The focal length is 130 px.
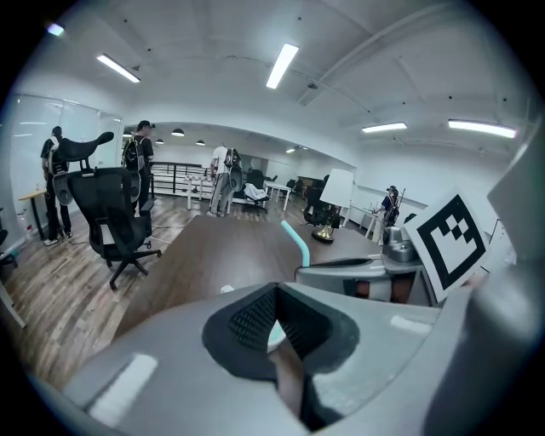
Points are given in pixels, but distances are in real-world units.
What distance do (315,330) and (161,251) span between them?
70.66 inches

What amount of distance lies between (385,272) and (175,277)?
0.390 m

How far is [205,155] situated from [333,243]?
490.4 centimetres

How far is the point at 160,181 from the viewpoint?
2971mm

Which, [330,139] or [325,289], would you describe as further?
[330,139]

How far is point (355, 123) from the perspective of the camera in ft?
9.718

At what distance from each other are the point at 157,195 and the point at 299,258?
170.56 inches

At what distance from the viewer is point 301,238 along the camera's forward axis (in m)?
0.641

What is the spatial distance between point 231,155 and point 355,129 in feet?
12.853

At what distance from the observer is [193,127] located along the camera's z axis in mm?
3463

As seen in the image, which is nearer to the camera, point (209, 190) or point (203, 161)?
point (209, 190)

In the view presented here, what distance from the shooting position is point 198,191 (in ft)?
11.239

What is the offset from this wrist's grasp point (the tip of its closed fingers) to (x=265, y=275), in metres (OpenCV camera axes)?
(-0.032, 0.106, 0.238)

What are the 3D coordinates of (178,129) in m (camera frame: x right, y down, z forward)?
(-3.303, -3.149, 3.287)

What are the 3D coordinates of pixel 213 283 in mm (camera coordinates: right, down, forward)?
(-147, 157, 277)

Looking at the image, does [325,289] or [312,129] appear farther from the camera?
[312,129]

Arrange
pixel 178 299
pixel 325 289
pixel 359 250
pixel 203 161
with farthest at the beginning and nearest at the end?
pixel 203 161, pixel 359 250, pixel 178 299, pixel 325 289

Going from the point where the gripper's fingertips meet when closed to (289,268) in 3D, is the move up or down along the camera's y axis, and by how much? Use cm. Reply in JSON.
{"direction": "down", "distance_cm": 10.5}

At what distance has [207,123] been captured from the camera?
2605 mm

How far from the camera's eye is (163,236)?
1467 millimetres

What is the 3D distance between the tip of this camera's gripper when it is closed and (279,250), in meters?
0.384

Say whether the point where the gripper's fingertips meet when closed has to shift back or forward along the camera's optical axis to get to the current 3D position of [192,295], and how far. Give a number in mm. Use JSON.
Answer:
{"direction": "forward", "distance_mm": 121}

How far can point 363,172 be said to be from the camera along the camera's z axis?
3.807 meters

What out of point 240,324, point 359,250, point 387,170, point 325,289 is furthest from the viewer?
point 387,170

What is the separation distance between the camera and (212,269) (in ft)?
1.054

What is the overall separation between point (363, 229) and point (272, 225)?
13.483 feet

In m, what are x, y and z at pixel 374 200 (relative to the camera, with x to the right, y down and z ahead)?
(3.145, -0.601, 3.409)
